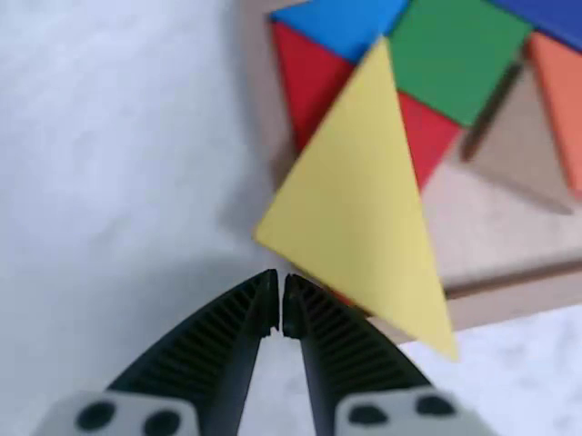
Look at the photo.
Range to the yellow triangle at (364, 201) in mm? Digits only.
119
Estimate the distance that separates the yellow triangle at (364, 201) and pixel (34, 26). Answer in mm. Digits only.
130
More than 100 millimetres between the camera and pixel (40, 277)? (Y/N)
Y
